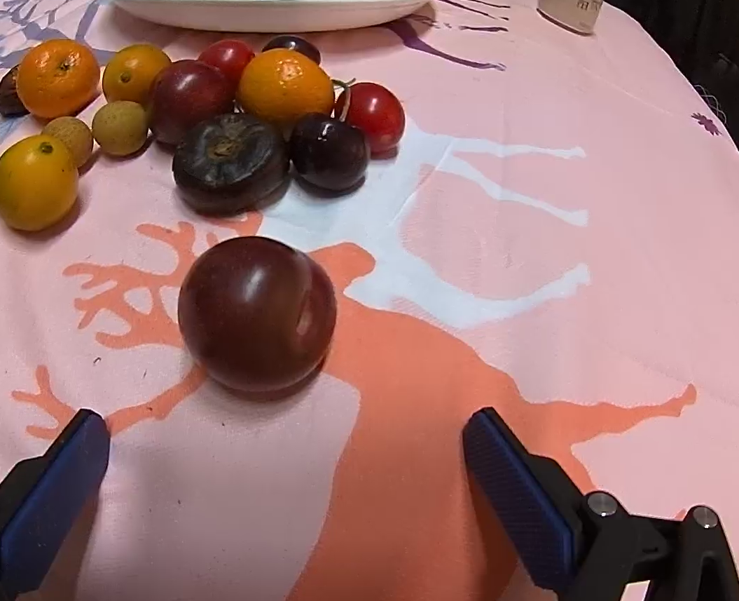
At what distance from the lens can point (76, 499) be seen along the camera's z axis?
0.246 ft

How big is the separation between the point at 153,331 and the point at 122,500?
0.170 ft

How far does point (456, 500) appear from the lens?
10.7cm

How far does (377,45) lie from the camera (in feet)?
0.771

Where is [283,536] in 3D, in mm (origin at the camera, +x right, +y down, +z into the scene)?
(-19, 59, 95)

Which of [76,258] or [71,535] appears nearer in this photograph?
[71,535]

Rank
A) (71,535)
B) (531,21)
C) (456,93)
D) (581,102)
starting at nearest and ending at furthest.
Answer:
(71,535), (456,93), (581,102), (531,21)

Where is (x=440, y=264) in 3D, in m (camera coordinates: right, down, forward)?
(0.025, -0.012, 0.148)

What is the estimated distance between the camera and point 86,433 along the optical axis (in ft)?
0.277

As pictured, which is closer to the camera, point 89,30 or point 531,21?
point 89,30

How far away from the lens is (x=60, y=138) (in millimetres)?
132

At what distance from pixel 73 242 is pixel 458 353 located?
13.9cm

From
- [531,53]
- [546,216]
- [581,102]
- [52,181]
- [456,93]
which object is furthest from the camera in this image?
[531,53]

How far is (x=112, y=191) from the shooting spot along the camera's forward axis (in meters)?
0.143

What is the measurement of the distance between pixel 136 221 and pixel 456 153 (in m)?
0.137

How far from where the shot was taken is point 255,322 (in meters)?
0.093

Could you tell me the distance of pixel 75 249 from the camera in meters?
0.127

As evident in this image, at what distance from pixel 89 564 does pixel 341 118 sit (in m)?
0.168

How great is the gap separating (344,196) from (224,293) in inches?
3.07

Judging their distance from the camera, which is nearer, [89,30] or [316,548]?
[316,548]

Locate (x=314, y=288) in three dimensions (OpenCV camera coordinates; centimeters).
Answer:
(-1.3, -0.3, 10.2)

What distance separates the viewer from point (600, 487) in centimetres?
11.1

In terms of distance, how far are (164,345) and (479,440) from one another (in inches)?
3.64
